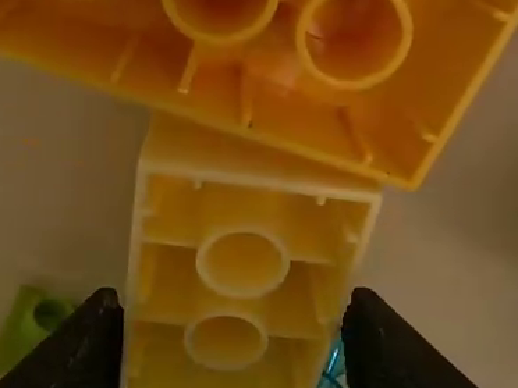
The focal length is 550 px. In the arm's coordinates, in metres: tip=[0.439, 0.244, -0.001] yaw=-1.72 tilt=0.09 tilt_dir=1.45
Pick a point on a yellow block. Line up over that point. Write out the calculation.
Yellow block: pixel (240, 299)
Spot straight below the gripper: (232, 319)
Offset right in the image ≈ 0.002 m
Offset up in the image ≈ 0.012 m
Image right, in the arm's axes = (cos(yaw), sin(yaw)) = (cos(-1.72), sin(-1.72)) = (-0.149, -0.989)
Image up, in the arm's axes = (-sin(yaw), cos(yaw)) = (0.989, -0.149)
Move = offset right * image right + offset up * image up = 0.002 * (-0.149, -0.989) + 0.012 * (0.989, -0.149) = (0.012, -0.004) m
Goal = tip + move = (0.439, 0.244) + (0.012, -0.004) = (0.451, 0.240) m
Length of the move = sqrt(0.012^2 + (-0.004)^2) = 0.013 m
Lined up before moving (within 0.02 m)? 0.013 < 0.02, so yes
